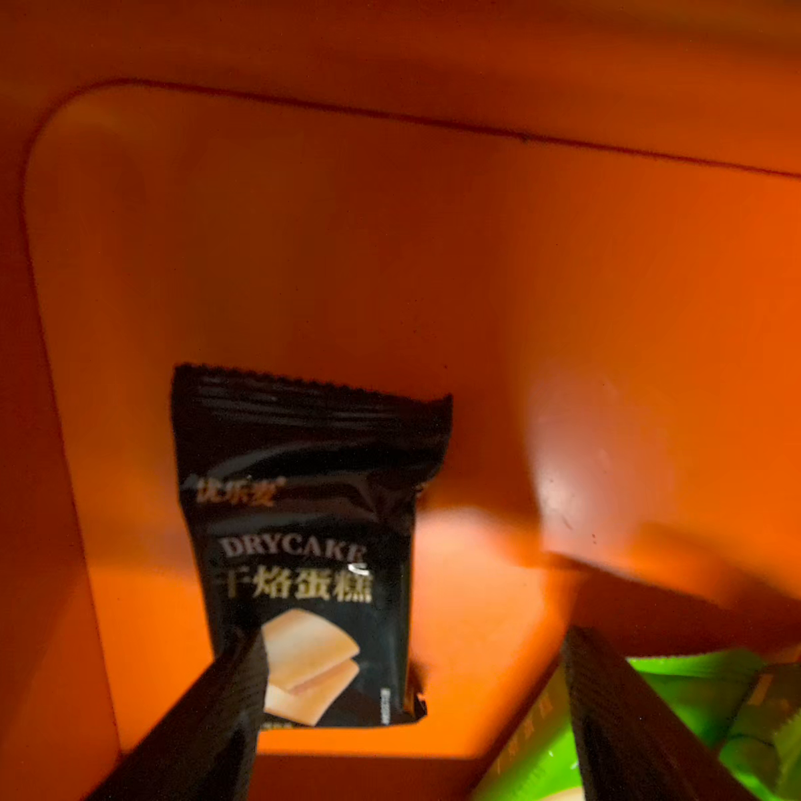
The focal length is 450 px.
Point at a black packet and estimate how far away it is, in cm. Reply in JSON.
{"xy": [308, 462], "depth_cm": 8.7}
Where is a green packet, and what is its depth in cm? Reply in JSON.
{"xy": [761, 713], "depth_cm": 10.6}
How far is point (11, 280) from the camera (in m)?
0.08
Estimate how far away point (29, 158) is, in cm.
7.5
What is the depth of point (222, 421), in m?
0.09
